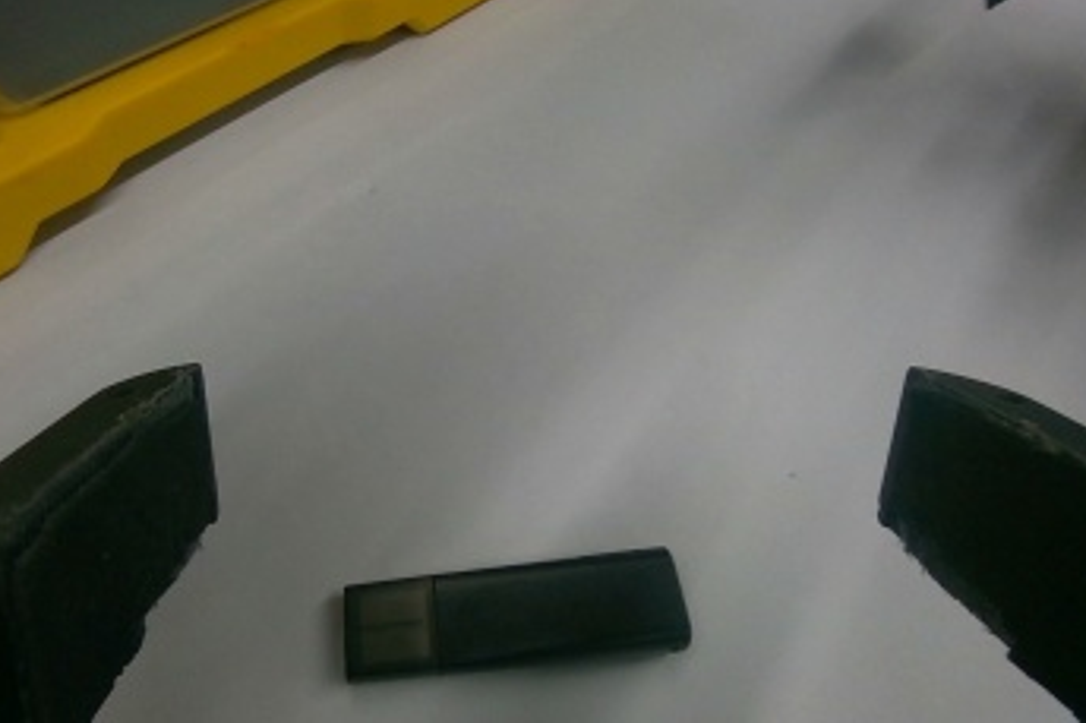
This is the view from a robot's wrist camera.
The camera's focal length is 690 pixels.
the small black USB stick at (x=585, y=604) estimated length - 6.1cm.
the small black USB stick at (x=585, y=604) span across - 1.5cm.
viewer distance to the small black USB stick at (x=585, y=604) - 12.2cm.
